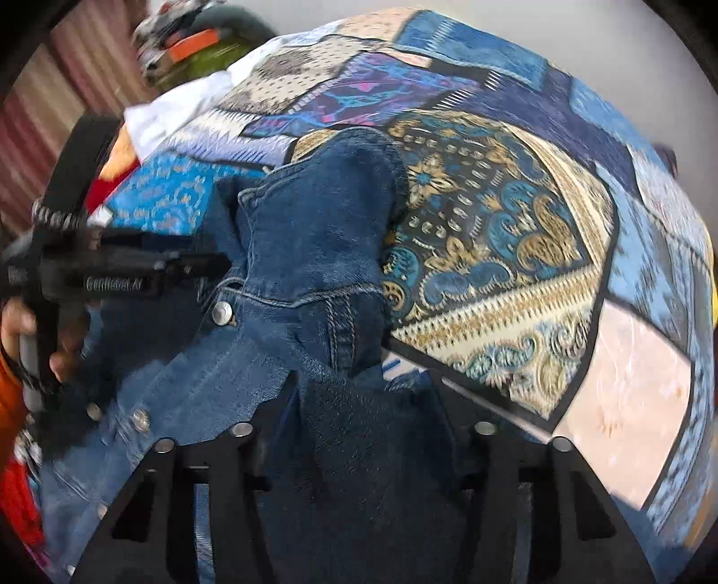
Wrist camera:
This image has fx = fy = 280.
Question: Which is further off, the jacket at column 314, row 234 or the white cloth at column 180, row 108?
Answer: The white cloth.

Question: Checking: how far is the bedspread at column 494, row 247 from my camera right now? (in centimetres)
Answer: 13.0 cm.

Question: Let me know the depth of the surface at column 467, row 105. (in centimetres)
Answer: 19.0 cm.

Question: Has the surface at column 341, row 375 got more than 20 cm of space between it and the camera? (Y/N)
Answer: N.

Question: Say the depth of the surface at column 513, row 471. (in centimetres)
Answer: 5.3 cm.

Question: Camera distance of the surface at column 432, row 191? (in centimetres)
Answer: 14.6 cm.

